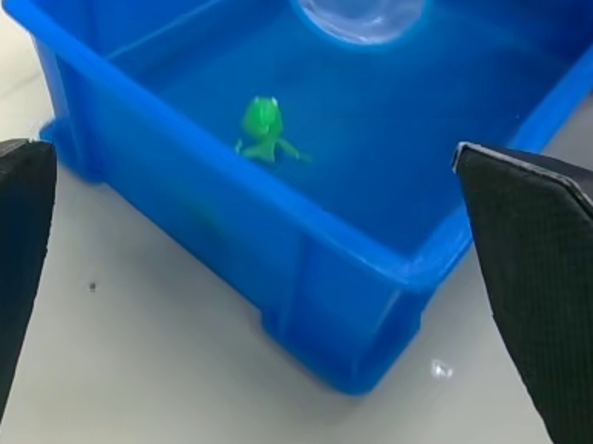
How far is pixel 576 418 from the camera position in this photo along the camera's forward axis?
7.5 centimetres

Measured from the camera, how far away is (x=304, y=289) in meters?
0.20

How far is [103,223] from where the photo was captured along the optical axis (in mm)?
246

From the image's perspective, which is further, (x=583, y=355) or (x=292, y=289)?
(x=292, y=289)

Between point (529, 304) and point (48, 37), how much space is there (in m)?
0.19

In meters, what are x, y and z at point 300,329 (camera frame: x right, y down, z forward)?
(0.001, 0.038, 0.216)

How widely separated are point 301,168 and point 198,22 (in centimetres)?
9.8

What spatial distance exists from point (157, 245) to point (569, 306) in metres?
0.19

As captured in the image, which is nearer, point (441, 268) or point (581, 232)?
point (581, 232)

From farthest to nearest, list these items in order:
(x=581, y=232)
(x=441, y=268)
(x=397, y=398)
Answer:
(x=397, y=398) → (x=441, y=268) → (x=581, y=232)

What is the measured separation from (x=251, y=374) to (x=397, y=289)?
73mm

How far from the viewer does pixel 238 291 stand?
0.23 m

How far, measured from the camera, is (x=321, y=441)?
0.655 feet

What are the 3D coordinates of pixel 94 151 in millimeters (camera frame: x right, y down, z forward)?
(-86, -30, 246)

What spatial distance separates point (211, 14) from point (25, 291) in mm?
246

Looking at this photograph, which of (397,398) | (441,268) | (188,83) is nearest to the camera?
(441,268)

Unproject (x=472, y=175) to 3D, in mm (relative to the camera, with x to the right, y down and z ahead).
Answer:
(27, -7, 97)

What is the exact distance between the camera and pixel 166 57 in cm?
29.0

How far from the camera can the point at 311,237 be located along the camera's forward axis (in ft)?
0.57

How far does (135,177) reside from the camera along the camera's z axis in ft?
0.77

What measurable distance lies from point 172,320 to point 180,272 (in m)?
0.02

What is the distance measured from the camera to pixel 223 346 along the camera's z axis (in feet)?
0.72

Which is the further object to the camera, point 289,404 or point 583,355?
point 289,404
